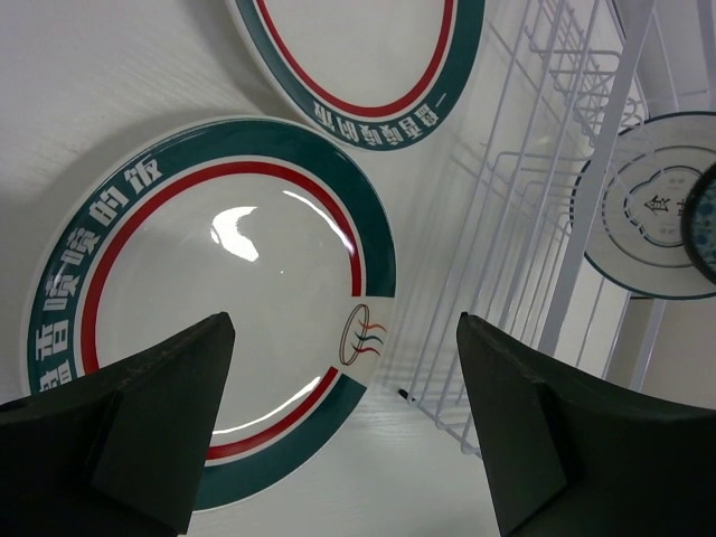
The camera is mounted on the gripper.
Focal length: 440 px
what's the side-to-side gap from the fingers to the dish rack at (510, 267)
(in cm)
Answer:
right by 16.1cm
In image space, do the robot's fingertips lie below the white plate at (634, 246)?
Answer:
yes
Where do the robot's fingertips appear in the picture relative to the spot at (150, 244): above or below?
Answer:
below
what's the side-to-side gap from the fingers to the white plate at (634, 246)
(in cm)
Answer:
right by 29.3cm
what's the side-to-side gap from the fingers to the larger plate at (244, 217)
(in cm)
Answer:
left by 5.2cm
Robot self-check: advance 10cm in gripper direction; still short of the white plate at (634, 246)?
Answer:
yes
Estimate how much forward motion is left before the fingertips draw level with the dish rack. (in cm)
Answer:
approx. 20.7cm
